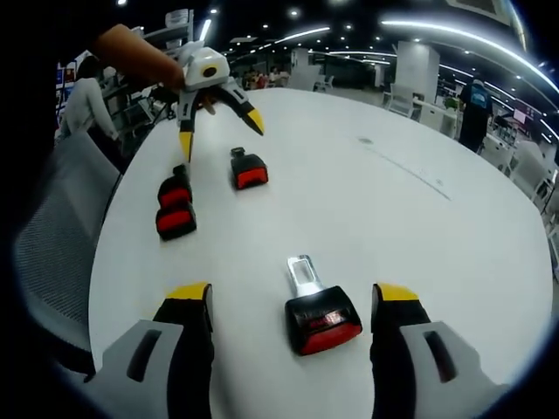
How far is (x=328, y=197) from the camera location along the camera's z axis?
0.255m

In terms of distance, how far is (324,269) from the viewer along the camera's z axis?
0.170 metres

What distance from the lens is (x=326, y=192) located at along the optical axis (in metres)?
0.265

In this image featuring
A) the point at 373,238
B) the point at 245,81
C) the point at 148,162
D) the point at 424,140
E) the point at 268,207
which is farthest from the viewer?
the point at 245,81

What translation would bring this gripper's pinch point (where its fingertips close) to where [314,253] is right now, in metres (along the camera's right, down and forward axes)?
(0.025, -0.015, 0.059)

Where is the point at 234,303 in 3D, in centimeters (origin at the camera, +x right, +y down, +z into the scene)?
(-4.5, 8.4, 14.4)

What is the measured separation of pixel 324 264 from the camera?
0.175m

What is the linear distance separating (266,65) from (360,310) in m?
6.470

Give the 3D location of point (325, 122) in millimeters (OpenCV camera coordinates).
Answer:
(128, -274, 540)

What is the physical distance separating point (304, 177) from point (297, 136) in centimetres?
19.9

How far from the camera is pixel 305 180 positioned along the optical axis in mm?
290

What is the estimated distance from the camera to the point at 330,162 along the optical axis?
336 millimetres

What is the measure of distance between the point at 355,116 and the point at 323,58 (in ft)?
18.912

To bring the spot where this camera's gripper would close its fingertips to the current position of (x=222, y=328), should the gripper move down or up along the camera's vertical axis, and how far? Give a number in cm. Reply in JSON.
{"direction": "down", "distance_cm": 3.9}

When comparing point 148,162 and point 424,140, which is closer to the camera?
point 148,162

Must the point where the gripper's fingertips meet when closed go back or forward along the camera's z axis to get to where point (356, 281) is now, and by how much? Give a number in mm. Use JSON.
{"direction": "forward", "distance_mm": 31}

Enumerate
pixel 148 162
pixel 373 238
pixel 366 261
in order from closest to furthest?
pixel 366 261, pixel 373 238, pixel 148 162

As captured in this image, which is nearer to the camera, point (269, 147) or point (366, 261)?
point (366, 261)

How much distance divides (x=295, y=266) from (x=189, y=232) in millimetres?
136

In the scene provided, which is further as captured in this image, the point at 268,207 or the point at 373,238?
the point at 268,207

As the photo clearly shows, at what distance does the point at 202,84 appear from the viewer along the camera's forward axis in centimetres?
22.5

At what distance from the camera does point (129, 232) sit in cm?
20.5

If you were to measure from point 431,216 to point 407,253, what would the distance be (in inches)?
3.98

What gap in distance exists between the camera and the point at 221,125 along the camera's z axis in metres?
0.591

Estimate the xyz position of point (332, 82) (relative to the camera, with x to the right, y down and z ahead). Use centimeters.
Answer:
(146.5, -391.5, 468.6)

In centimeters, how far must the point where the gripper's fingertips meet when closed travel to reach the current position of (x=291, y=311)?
1.4

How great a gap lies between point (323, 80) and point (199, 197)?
240.80 inches
